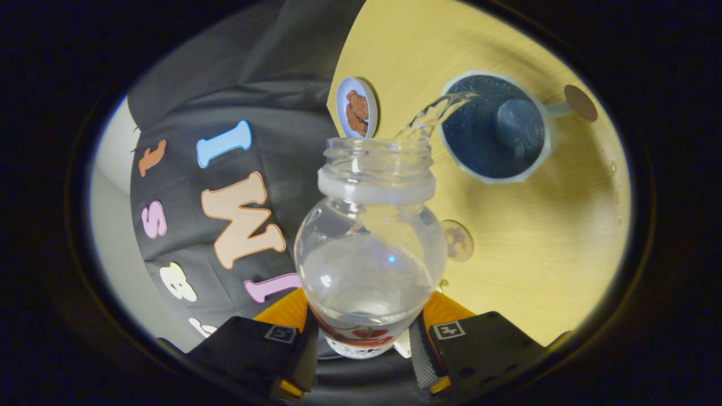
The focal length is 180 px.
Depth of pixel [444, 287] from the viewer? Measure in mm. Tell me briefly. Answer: 379mm or so.
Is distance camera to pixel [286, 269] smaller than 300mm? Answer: nope
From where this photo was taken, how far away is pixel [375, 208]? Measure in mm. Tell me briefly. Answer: Maybe 66mm.
